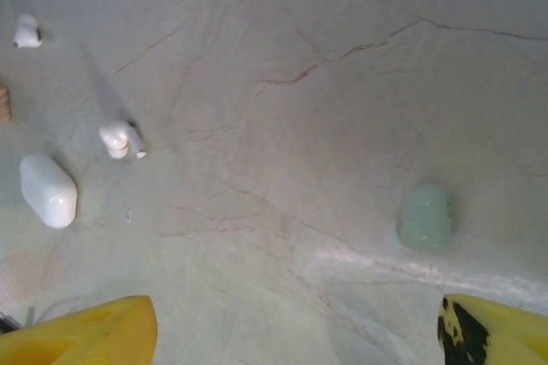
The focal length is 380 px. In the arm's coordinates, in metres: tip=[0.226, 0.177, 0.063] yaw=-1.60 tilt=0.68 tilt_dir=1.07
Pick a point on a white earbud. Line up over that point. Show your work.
White earbud: at (27, 37)
Spot straight below the gripper: (383, 248)
Error right in the image ≈ -0.256 m
Error up in the image ≈ 0.103 m
Image right, in the arm's axes = (cos(yaw), sin(yaw)) = (cos(-1.60), sin(-1.60)) = (-0.029, -1.000)
Image up, in the arm's axes = (-sin(yaw), cos(yaw)) = (1.000, -0.029)
Move = error right × image right + error up × image up = -0.256 × (-0.029, -1.000) + 0.103 × (1.000, -0.029) = (0.110, 0.253) m
Target = tip + move = (0.226, 0.177) + (0.110, 0.253) = (0.336, 0.430) m
Length of the move = √(0.110² + 0.253²) = 0.276 m
Lined up before the move (within 0.02 m)? 0.276 ≥ 0.02, so no
